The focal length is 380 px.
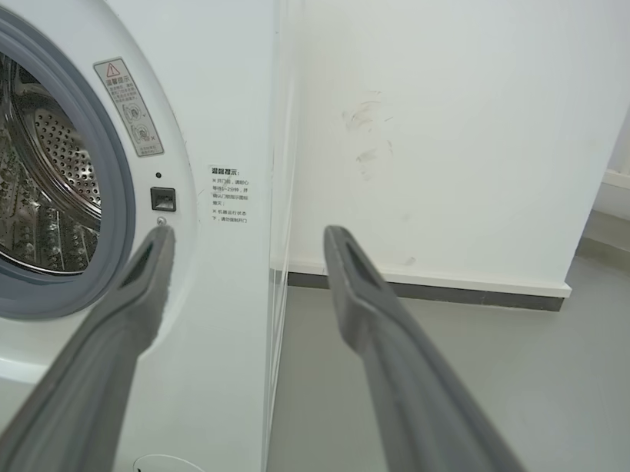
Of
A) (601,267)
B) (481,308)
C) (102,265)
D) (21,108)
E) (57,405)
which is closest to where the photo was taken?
(57,405)

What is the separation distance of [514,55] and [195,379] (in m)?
0.821

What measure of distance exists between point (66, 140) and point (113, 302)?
78.2cm

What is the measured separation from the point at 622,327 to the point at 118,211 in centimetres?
117.0

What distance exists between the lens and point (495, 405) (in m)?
0.767

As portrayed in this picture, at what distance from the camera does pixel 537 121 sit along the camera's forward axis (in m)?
0.854

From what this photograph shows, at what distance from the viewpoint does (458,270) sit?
1.018m

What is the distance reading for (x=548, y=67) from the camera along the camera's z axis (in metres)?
0.804

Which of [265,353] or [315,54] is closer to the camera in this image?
[265,353]

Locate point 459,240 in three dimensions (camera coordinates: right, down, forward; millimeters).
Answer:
(335, 8, 981)

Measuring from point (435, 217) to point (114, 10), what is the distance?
0.838 meters

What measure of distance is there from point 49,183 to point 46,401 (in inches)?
32.06

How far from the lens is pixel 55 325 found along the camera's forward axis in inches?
15.75

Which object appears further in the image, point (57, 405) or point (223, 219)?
point (223, 219)

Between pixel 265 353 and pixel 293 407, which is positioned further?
pixel 293 407

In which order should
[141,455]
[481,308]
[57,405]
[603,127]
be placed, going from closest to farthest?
1. [57,405]
2. [141,455]
3. [603,127]
4. [481,308]

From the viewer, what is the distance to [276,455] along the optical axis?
635mm

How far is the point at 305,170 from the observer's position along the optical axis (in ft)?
3.005

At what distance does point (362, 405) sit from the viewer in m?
0.748

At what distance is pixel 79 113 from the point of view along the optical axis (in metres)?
0.283

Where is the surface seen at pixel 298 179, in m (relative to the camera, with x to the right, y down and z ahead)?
(-0.041, -0.139, 0.927)

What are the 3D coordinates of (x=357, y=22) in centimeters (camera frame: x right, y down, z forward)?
(8.4, -43.0, 76.7)

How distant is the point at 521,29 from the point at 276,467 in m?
0.897
